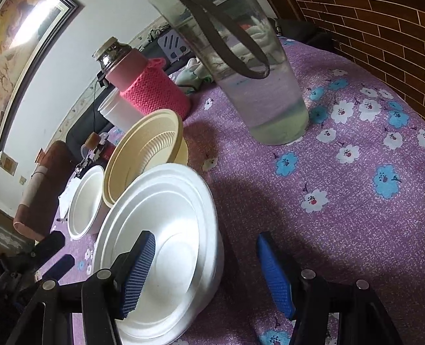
### Give me the direct distance from the spot at pixel (35, 140) to the spot at pixel (149, 115). (Unit: cm)
217.3

### Can you tell me whether the spot at pixel (302, 160) or the spot at pixel (286, 261) is closer to the camera?
spot at pixel (286, 261)

### Looking at this photo, what's the depth of the spot at pixel (35, 140) (cm)?
150.6

### Need the farther of the spot at pixel (312, 112) and the spot at pixel (103, 170) from the camera.
spot at pixel (103, 170)

### What is the true 3D distance from the spot at pixel (312, 112) to the spot at pixel (274, 213) (cm)?
11.8

### What's the 3D distance the spot at pixel (103, 170) to the spot at pixel (286, 261) (cm)?
30.1

